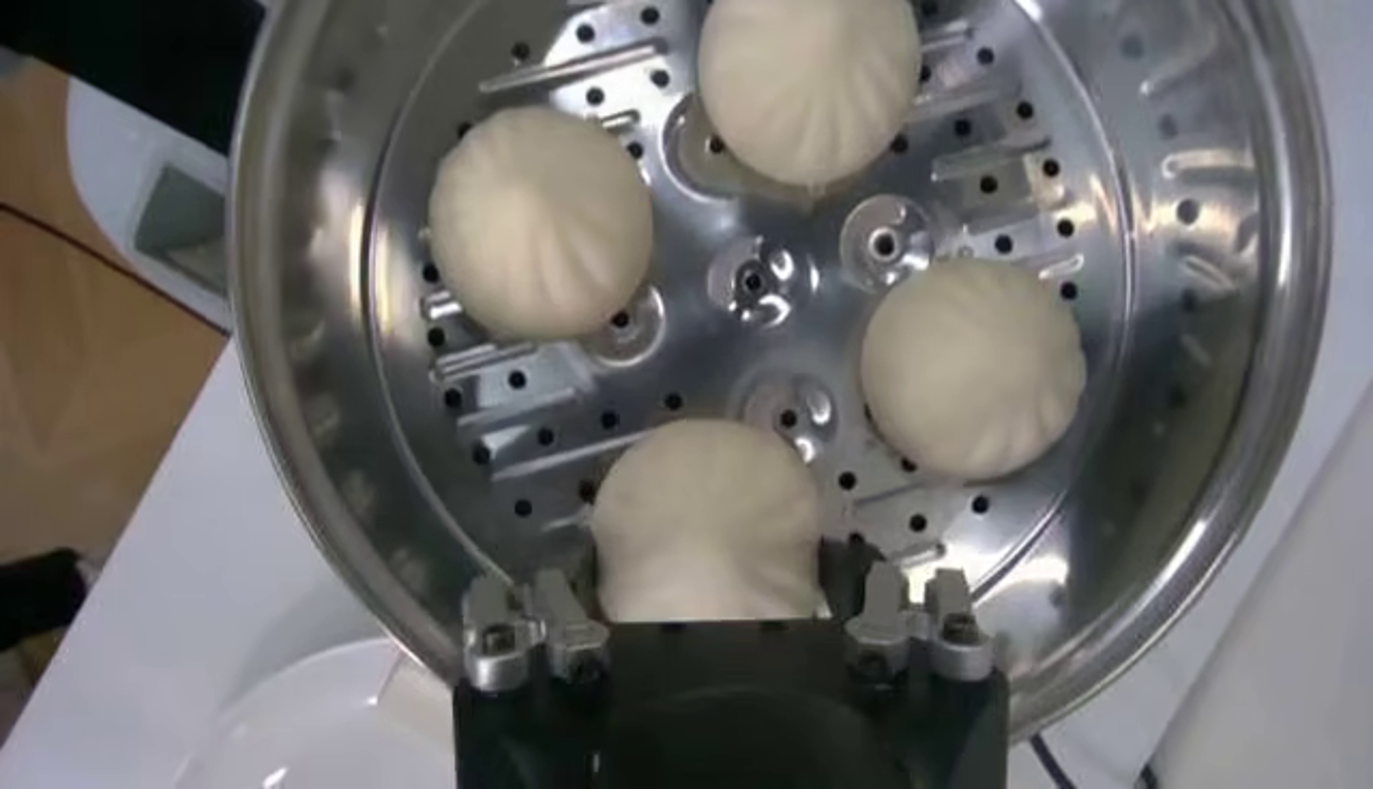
the smooth cream-white domed baozi at <541, 209> depth value: 21 cm
width across the smooth cream-white domed baozi at <541, 209>: 7 cm
